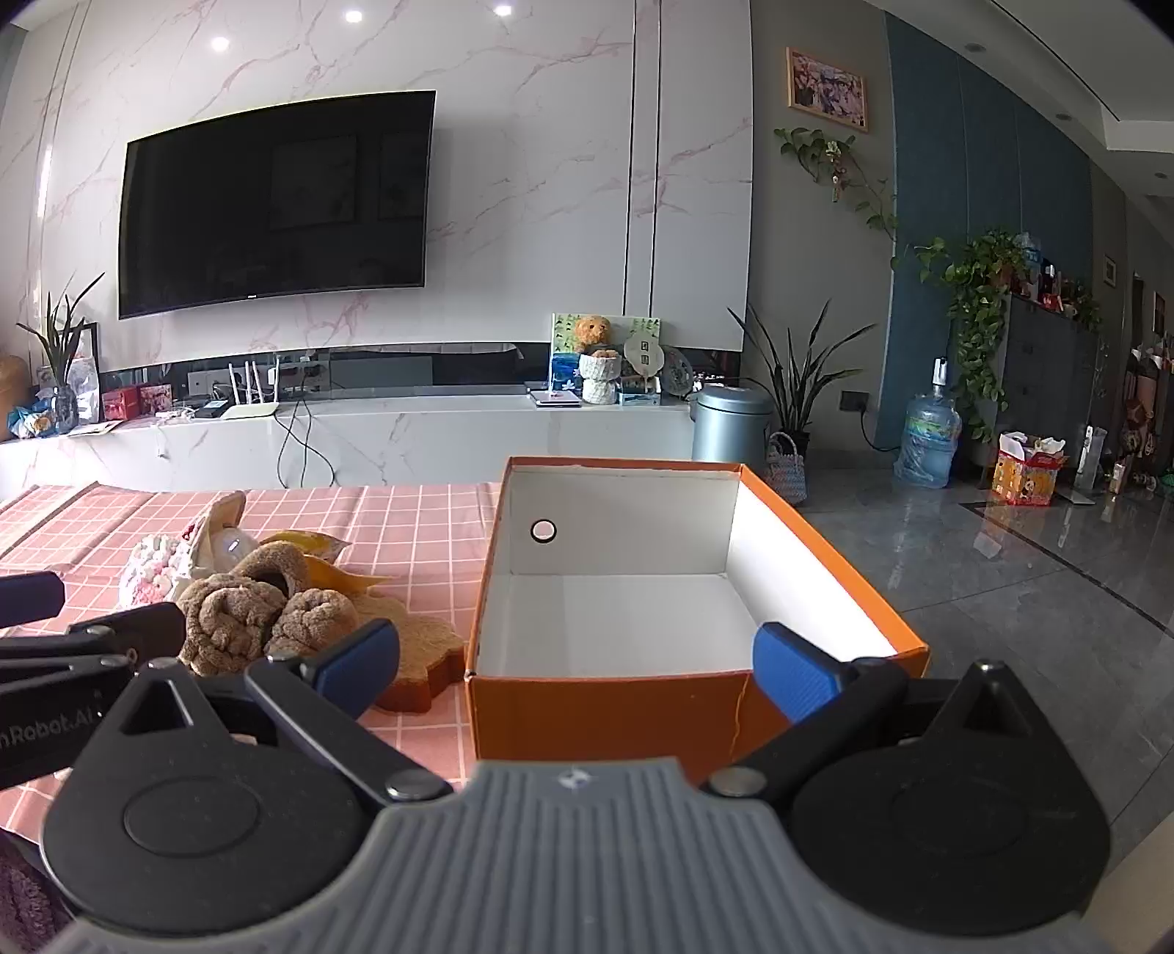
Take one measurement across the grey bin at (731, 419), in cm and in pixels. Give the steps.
Actual span ≈ 22.5 cm
Edges: (695, 422), (767, 432)
Span in pixels = √((767 − 695)² + (432 − 422)²) = 73 px
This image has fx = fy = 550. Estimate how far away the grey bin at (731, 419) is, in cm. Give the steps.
Distance from the camera = focal length × actual span / span in pixels = 550 × 22.5 / 73 = 169.5 cm
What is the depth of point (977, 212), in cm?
193.5
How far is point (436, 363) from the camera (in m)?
1.817
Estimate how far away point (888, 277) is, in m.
2.002
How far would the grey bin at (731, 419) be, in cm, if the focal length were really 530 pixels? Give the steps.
Distance from the camera = focal length × actual span / span in pixels = 530 × 22.5 / 73 = 163.4 cm
